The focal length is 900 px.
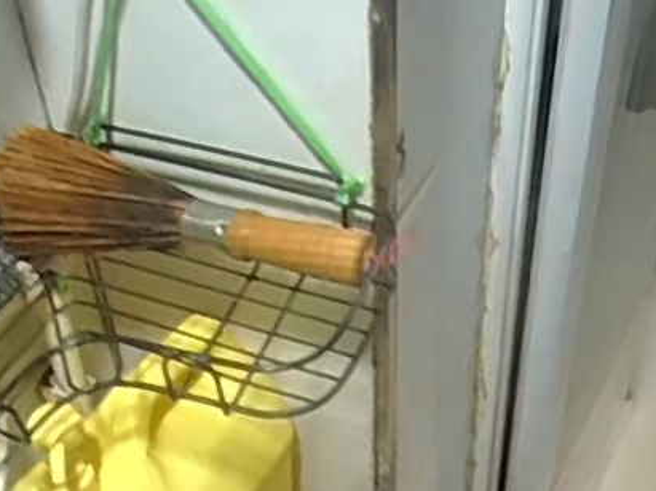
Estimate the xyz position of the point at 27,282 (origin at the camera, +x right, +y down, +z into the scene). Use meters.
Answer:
(-0.188, 0.024, 0.560)

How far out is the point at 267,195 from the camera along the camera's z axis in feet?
1.78

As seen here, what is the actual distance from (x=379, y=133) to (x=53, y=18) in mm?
212

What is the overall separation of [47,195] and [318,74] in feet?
0.59

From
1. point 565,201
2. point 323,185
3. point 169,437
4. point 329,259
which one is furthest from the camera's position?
point 565,201

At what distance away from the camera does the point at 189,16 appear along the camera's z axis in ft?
1.61

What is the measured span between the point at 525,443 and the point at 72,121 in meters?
0.88

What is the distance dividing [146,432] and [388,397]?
0.16 meters

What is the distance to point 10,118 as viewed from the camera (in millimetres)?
568

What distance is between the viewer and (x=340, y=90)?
47.5 cm

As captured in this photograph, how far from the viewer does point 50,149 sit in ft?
1.77

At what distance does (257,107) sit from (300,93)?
0.110 ft

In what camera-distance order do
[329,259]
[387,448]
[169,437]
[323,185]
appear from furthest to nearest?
[387,448] > [169,437] > [323,185] > [329,259]

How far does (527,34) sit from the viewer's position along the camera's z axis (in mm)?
647

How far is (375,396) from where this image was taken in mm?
608

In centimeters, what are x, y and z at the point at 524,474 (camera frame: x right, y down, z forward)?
(27.0, 31.5, 125.8)

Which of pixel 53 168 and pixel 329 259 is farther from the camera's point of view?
pixel 53 168

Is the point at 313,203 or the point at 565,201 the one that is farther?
the point at 565,201

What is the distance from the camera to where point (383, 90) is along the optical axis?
468 mm

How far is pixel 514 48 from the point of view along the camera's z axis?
659 millimetres

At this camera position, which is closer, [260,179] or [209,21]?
[209,21]

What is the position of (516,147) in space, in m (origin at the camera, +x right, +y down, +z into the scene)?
(0.146, -0.076, 0.707)

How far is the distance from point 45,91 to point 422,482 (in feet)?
2.45
